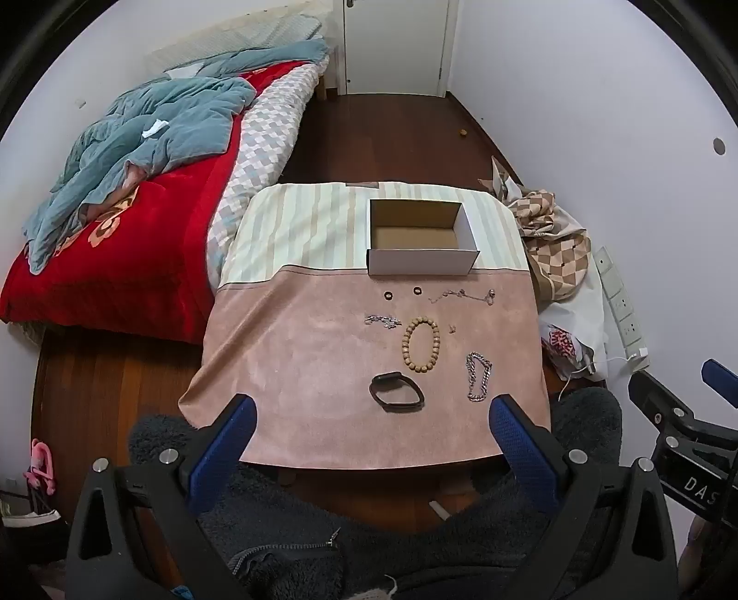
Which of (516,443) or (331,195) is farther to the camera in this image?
(331,195)

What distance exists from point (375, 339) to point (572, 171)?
41.86 inches

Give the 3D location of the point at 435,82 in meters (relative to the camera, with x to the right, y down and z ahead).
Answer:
(0.551, -1.955, 1.766)

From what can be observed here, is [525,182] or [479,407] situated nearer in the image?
[479,407]

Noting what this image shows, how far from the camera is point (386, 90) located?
1.855 metres

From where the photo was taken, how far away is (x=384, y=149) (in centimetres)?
141.0

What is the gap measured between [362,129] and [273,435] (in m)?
1.788

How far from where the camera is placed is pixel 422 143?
1.459 meters

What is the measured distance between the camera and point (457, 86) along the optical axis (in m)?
1.643

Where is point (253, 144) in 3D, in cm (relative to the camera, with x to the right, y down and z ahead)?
(-33.4, -48.1, 65.4)

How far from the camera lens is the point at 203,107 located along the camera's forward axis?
1.920 ft

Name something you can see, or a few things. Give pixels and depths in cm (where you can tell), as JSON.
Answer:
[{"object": "bed", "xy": [138, 221], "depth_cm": 47.6}, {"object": "thin chain", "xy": [462, 293]}, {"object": "table", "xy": [300, 369], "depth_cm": 40.2}, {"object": "cardboard box", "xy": [422, 237], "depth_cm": 51.6}, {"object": "bead bracelet", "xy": [421, 344]}, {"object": "black bangle", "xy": [396, 392]}]

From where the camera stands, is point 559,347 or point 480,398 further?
point 559,347

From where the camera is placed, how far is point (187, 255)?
0.463m

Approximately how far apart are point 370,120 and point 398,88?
26.56 inches

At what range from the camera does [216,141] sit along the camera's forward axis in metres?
0.585

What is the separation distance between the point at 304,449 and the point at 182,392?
0.706 m

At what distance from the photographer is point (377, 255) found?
43.0cm
